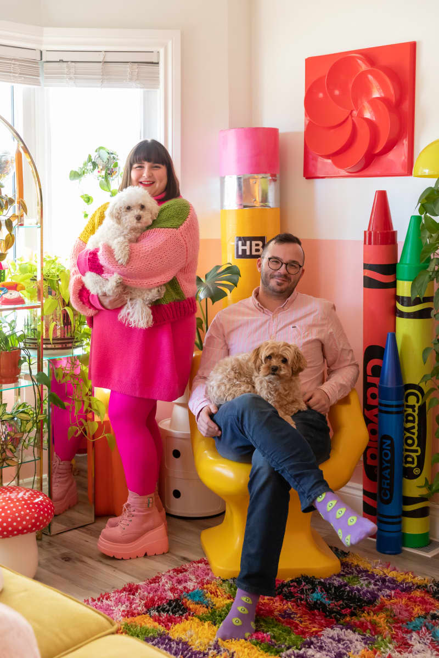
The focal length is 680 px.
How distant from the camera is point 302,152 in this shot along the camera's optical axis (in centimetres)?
321

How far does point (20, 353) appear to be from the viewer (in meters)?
2.67

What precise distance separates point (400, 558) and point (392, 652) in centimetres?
71

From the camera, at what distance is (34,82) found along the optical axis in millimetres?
3207

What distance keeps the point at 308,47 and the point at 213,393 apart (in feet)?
5.70

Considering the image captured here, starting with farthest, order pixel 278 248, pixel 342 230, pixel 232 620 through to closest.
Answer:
pixel 342 230
pixel 278 248
pixel 232 620

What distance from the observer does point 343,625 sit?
210 cm

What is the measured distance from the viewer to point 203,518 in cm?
303

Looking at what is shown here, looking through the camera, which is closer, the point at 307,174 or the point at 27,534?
the point at 27,534

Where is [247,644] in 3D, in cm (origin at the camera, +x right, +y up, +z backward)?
(8, -93, -199)

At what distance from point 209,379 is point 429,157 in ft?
3.57

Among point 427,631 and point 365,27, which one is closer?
point 427,631

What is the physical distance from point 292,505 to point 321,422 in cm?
33

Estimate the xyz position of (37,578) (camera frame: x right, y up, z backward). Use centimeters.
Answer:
(-66, -90, -246)

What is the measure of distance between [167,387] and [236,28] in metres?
1.91

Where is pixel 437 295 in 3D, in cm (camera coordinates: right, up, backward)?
(79, 12, -246)

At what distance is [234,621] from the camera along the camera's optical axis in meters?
2.03

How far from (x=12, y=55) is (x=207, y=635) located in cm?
259

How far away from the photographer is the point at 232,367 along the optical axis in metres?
2.42

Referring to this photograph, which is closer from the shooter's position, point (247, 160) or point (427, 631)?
point (427, 631)

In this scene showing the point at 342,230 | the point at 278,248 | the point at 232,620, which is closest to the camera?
the point at 232,620

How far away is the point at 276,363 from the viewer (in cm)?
229

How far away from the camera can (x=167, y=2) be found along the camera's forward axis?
3.28 meters
